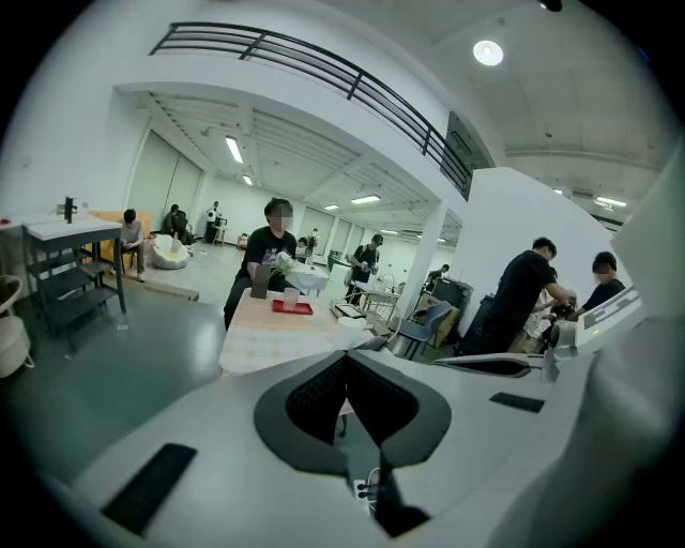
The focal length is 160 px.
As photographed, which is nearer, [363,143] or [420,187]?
[363,143]

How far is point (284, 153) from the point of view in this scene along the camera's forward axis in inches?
110.05

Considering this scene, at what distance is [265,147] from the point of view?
2.601 metres

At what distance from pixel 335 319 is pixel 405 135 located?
2.900m

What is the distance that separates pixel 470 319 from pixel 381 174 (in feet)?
10.288

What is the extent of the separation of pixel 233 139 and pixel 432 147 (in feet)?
11.153

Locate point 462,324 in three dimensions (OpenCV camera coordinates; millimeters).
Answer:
(2147, 928, 2451)

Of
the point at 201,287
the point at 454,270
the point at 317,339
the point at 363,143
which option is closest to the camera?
the point at 317,339

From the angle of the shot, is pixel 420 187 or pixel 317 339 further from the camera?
pixel 420 187

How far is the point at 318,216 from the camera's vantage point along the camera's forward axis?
4.938 metres

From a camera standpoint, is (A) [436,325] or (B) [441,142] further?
(B) [441,142]

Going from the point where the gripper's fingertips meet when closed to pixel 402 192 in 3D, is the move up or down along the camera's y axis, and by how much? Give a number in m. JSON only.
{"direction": "up", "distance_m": 1.891}

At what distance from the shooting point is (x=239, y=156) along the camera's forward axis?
239.7 cm

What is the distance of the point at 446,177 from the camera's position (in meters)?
2.651

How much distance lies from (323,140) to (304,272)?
2.142m

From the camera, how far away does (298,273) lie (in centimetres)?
236.7

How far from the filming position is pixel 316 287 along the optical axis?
2.549 meters

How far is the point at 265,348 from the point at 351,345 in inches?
12.00

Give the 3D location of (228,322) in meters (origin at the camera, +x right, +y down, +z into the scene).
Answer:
(-0.696, 0.299, 0.834)

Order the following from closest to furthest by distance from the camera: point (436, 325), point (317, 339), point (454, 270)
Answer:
point (317, 339), point (436, 325), point (454, 270)

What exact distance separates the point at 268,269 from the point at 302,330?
39.4 cm

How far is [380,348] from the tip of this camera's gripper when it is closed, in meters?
0.524

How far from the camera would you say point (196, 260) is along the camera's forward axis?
9.916ft

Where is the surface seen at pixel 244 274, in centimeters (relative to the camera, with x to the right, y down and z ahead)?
(-76.7, 0.9, 113.7)

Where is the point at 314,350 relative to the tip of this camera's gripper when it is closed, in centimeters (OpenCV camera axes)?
(-10.8, 21.0, 40.5)

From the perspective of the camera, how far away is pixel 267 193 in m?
4.716

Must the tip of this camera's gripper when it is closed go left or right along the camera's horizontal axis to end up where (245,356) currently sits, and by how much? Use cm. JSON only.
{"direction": "left", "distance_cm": 28.2}
